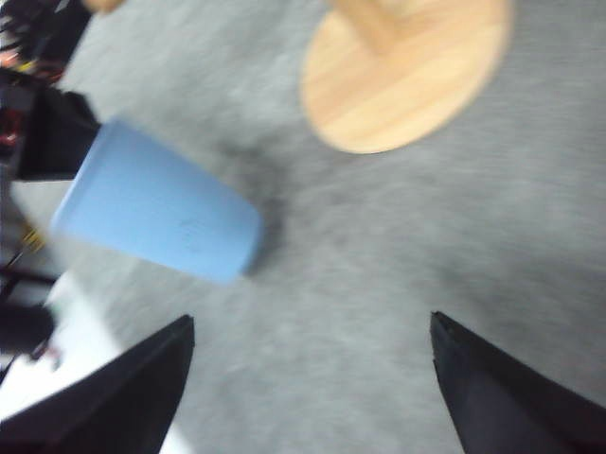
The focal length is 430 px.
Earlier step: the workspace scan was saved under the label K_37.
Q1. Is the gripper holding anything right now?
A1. No, nothing is between the gripper's two dark fingers.

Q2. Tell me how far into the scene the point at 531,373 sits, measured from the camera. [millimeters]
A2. 90

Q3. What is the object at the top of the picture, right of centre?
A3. A round wooden base with a post

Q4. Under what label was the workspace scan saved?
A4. The workspace scan was saved under the label K_37.

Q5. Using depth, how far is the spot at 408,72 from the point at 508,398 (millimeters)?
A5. 223

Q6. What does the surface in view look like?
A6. It is a mottled grey surface, a bit like concrete.

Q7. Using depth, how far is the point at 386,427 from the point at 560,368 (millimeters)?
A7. 87

